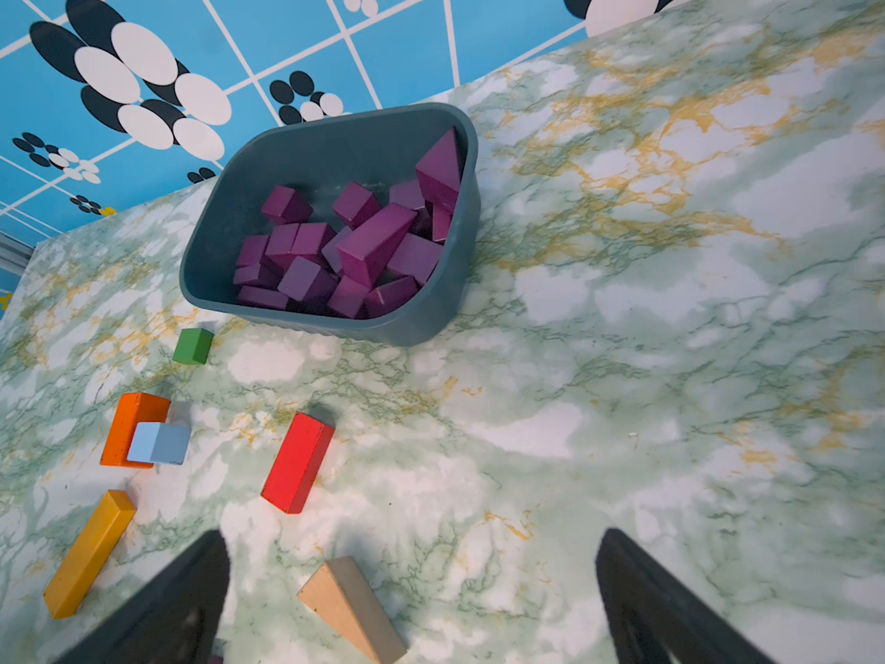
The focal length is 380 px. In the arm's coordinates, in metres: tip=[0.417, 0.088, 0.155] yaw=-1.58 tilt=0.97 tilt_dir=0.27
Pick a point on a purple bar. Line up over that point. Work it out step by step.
Purple bar: at (389, 295)
Spot straight below the gripper: (497, 543)
Gap right in the image ~ -0.050 m
Gap up in the image ~ 0.139 m
Image right, in the arm's axes = (cos(yaw), sin(yaw)) = (cos(-1.58), sin(-1.58)) = (-0.009, -1.000)
Image up, in the arm's axes = (-sin(yaw), cos(yaw)) = (1.000, -0.009)
Move = gap right * image right + gap up * image up = -0.050 * (-0.009, -1.000) + 0.139 * (1.000, -0.009) = (0.139, 0.049) m
Goal = tip + move = (0.417, 0.088) + (0.139, 0.049) = (0.556, 0.137) m
Distance to move = sqrt(0.139**2 + 0.049**2) = 0.147 m
Lined up already (within 0.02 m)? 0.147 >= 0.02, so no
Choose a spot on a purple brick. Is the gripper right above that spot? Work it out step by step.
Purple brick: at (367, 250)
Spot straight below the gripper: (497, 543)
Gap right in the image ~ -0.063 m
Gap up in the image ~ 0.167 m
Image right, in the arm's axes = (cos(yaw), sin(yaw)) = (cos(-1.58), sin(-1.58)) = (-0.009, -1.000)
Image up, in the arm's axes = (-sin(yaw), cos(yaw)) = (1.000, -0.009)
Move = gap right * image right + gap up * image up = -0.063 * (-0.009, -1.000) + 0.167 * (1.000, -0.009) = (0.168, 0.061) m
Goal = tip + move = (0.417, 0.088) + (0.168, 0.061) = (0.585, 0.149) m
Distance to move = sqrt(0.168**2 + 0.061**2) = 0.179 m
Lined up (within 0.02 m)? 0.179 >= 0.02, so no
